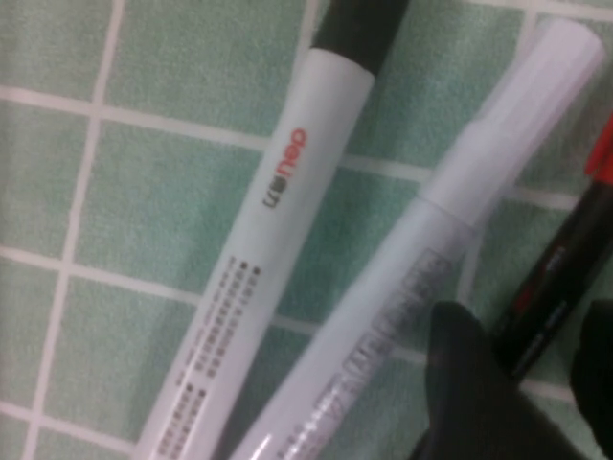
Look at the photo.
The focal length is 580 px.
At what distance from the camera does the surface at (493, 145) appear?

4.6 inches, roughly.

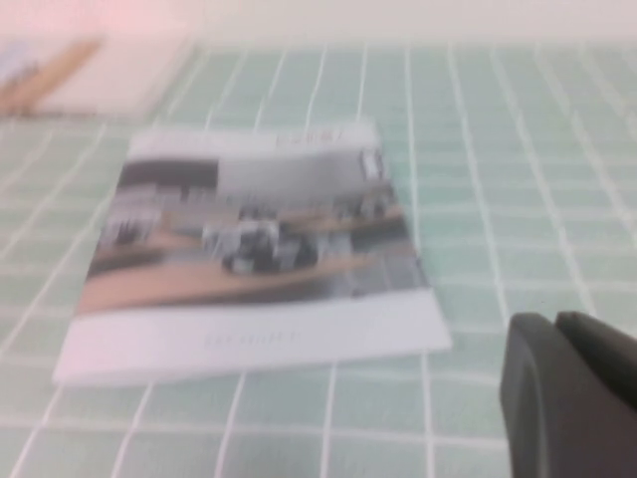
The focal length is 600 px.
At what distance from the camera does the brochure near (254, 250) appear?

15.3 inches, roughly.

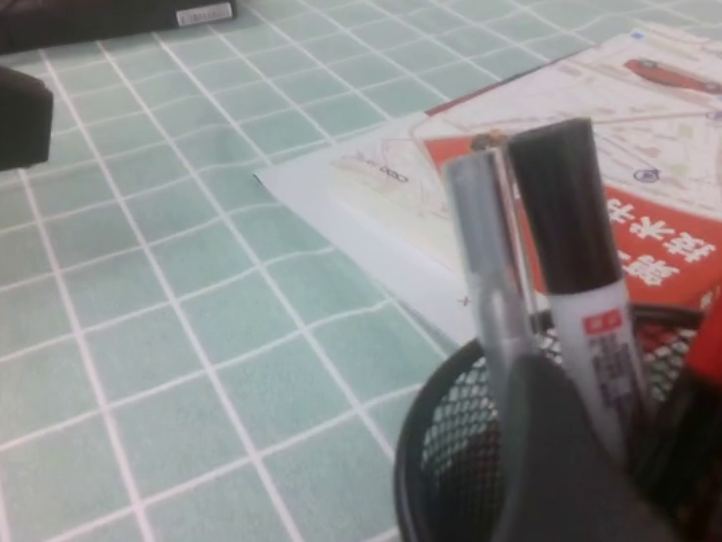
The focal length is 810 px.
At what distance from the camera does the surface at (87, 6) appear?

23.4 inches, roughly.

